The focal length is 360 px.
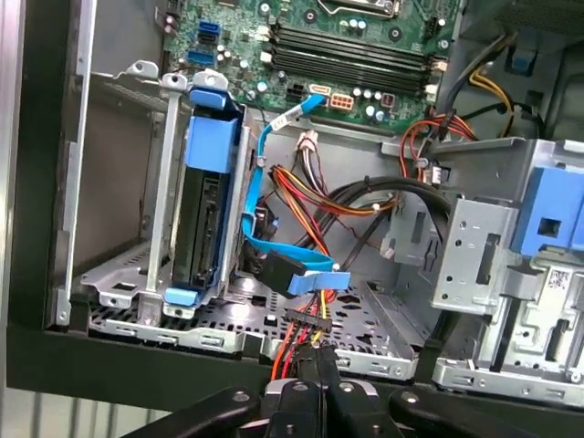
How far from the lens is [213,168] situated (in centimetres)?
18.8

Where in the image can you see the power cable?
(305, 323)

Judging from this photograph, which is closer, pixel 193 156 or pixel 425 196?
pixel 193 156

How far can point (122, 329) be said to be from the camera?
190mm

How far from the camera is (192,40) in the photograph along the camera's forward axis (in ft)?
1.009

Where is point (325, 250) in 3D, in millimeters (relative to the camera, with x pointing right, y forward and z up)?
(26, 284, -21)

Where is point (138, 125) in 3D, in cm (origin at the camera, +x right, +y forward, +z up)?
(-12.7, 29.6, 8.1)

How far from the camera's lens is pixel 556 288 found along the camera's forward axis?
195mm

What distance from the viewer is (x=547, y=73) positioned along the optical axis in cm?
32.9

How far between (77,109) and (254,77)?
0.569 feet

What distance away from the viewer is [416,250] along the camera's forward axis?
0.975 feet

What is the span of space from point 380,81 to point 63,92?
24.2 cm

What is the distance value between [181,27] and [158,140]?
0.324 feet

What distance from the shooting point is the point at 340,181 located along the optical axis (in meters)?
0.346

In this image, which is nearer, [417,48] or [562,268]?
[562,268]

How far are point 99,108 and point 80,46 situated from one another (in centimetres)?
6.3

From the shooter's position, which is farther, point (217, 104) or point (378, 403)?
point (217, 104)

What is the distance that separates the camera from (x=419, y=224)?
29.4 centimetres
